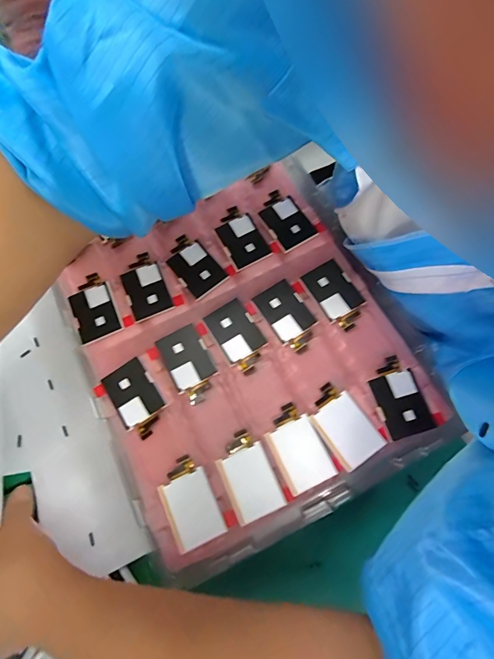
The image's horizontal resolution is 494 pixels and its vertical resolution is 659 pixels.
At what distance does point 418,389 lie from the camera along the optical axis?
0.26 m

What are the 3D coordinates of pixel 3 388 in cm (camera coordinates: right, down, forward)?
(-23.4, 5.6, 33.7)

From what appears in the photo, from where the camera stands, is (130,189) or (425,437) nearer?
(130,189)

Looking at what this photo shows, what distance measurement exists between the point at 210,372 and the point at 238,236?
0.403 feet

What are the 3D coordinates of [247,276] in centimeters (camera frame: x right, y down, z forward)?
(0.0, -4.6, 30.3)

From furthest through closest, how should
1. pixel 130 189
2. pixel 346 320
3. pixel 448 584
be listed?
pixel 346 320, pixel 130 189, pixel 448 584

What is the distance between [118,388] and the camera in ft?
0.90

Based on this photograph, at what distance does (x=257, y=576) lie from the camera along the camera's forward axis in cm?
30.8

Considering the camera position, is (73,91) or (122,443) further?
(122,443)

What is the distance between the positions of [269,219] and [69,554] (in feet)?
1.06

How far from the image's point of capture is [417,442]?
259mm

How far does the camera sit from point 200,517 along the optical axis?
24.7cm

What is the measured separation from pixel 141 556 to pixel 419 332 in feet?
0.93

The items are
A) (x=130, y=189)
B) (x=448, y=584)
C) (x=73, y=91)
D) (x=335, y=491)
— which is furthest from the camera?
(x=335, y=491)

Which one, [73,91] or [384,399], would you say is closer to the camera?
[73,91]

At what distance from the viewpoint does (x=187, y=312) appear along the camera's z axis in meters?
0.30

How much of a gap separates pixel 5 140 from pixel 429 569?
27.5 cm

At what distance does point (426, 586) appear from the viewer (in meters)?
0.14

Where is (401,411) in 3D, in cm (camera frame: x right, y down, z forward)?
(11.3, 6.0, 25.7)

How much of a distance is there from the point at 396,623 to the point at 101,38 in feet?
0.91

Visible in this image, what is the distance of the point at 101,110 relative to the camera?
0.17 metres

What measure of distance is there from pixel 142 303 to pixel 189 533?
0.18 meters

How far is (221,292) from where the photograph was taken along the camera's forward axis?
30.2 centimetres
